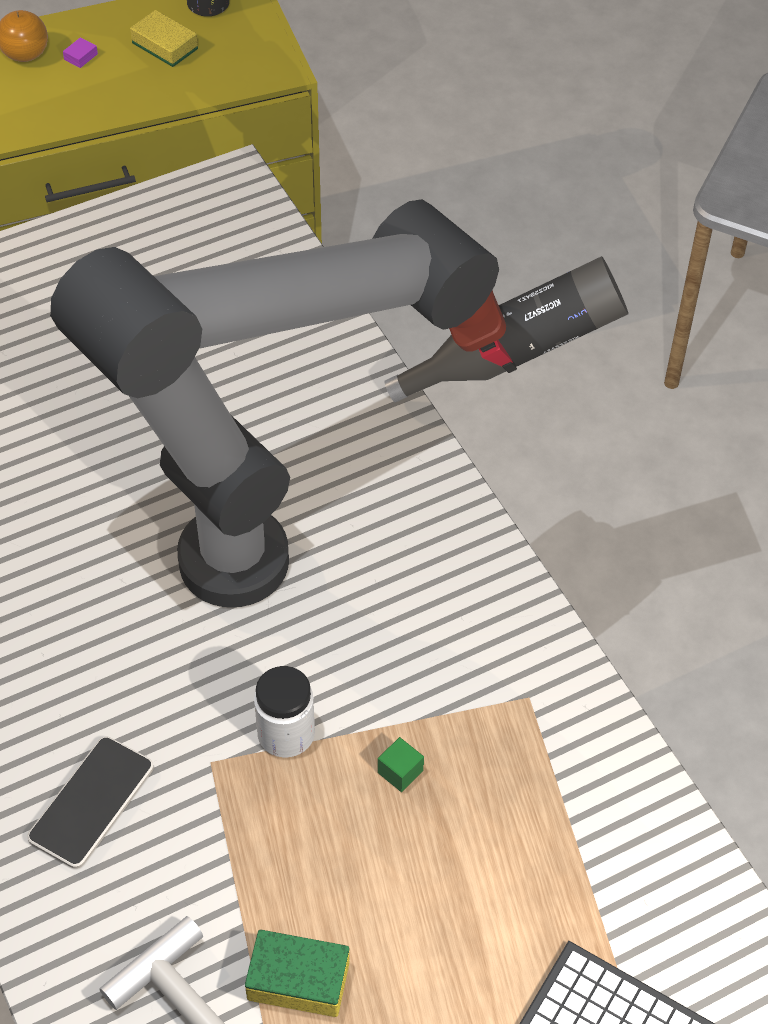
- viewer distance to the hammer near column 163, row 975: 5.8 ft
- the block near column 400, row 764 observed depth: 6.2 ft
- the spot at column 530, row 785 distance from viewpoint: 6.3 ft
- the bottle near column 526, row 328 z distance from camera: 7.0 ft
- 3D dist the block near column 400, row 764 to the bottle near column 526, row 328: 1.8 ft
- the sponge near column 297, row 973 observed depth: 5.8 ft
